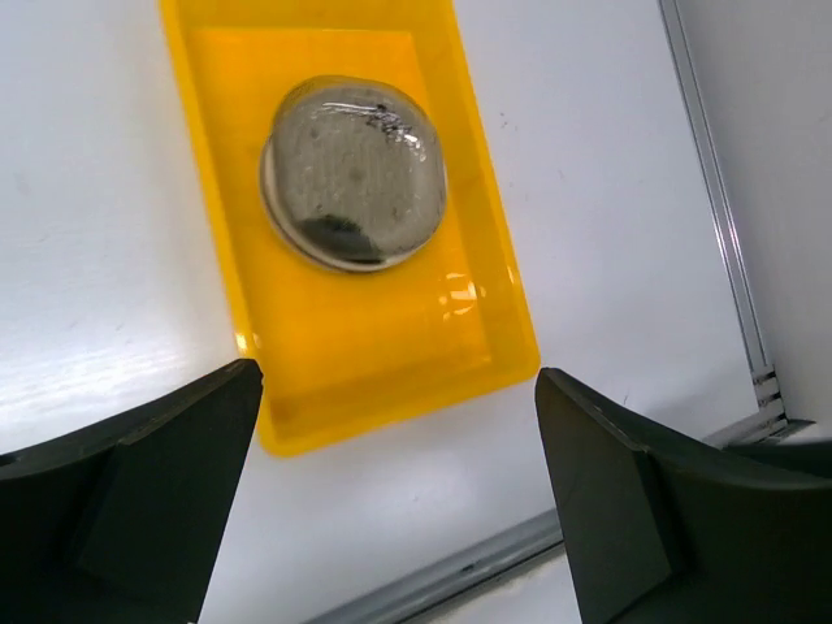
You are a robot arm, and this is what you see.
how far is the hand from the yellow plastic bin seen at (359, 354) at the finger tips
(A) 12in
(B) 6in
A
